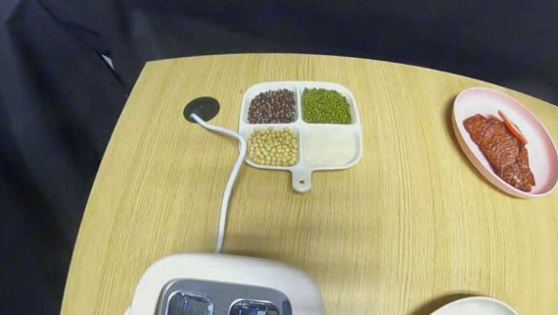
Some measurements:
1. What is the depth value of the spot at [30, 263]?
21.3 inches.
2. Work out how far the spot at [165, 301] is from the spot at [366, 148].
Somewhere around 13.3 inches.
3. How far is the counter at [382, 233] from where the picture was taken?
Roughly 14.0 inches from the viewpoint.
4. Roughly how far is the counter at [382, 233] from the toaster at [224, 312] in the actual scene?
About 9.7 inches.
5. What's farther from the viewpoint: the spot at [366, 148] or the toaster at [224, 312]?
The spot at [366, 148] is the more distant one.
6. Say the depth of the spot at [120, 137].
Its depth is about 18.4 inches.
